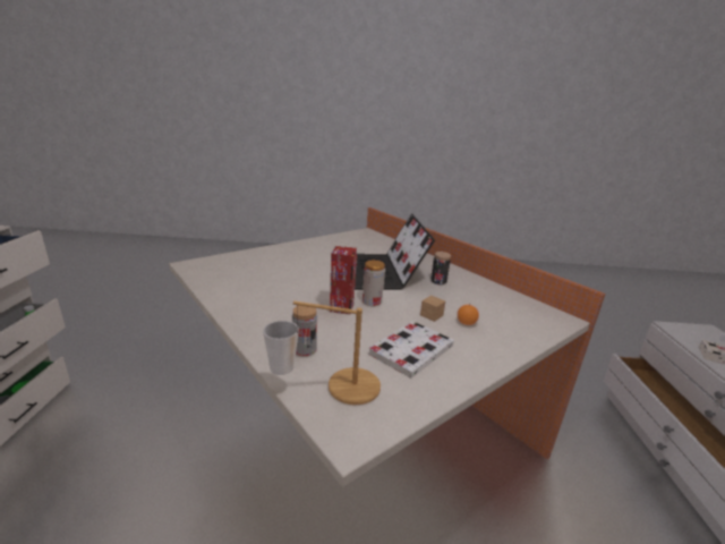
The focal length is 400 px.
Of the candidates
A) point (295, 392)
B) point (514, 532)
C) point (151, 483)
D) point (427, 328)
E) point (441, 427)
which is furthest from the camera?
point (441, 427)

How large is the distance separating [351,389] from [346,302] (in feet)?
1.272

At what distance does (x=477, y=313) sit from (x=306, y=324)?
56.3 centimetres

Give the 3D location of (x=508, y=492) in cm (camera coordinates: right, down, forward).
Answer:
(53.5, 80.9, 145.4)

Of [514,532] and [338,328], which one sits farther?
[514,532]

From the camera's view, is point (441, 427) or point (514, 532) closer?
point (514, 532)

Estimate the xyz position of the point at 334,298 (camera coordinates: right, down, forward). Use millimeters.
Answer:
(-91, 87, 1294)

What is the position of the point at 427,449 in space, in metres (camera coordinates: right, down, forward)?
(0.266, 0.723, 1.613)

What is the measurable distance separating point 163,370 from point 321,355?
1.264m

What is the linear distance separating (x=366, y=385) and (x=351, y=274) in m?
0.394

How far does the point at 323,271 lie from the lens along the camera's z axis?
1.624m

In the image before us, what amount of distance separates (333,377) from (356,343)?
0.428ft

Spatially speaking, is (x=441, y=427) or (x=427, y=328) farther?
(x=441, y=427)

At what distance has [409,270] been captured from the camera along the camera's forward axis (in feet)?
4.957

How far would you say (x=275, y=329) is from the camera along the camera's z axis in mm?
932

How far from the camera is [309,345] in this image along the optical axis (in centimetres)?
106.9

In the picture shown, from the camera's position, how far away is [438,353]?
111.1 cm

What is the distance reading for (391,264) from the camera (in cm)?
170.4

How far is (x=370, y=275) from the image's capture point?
1.323m

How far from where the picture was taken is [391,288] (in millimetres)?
1498

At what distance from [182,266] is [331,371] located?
0.887 m

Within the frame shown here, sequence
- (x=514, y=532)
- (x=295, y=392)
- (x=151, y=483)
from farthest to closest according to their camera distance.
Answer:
(x=151, y=483)
(x=514, y=532)
(x=295, y=392)

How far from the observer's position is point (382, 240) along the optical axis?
2024 mm
